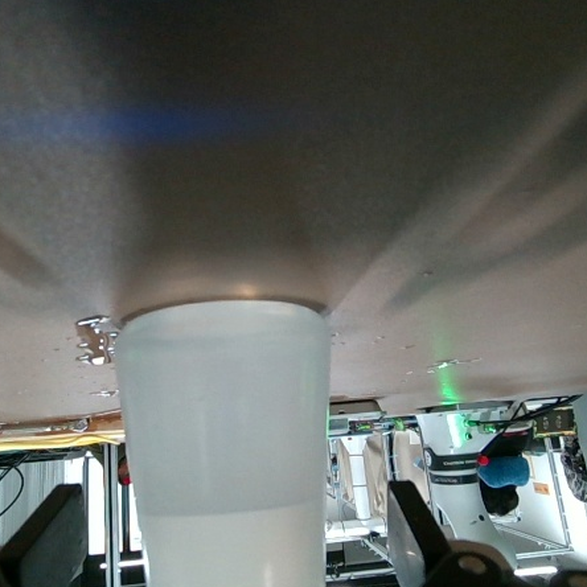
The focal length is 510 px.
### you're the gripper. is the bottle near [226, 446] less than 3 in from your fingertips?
Yes

